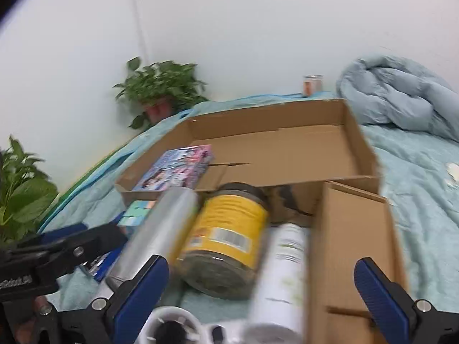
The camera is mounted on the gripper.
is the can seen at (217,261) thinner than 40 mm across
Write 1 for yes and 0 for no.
0
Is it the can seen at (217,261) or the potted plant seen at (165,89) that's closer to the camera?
The can is closest.
